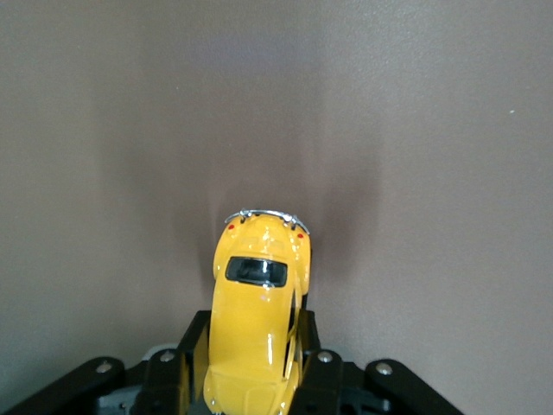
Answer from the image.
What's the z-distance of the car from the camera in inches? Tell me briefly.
It's about 5.5 in away.

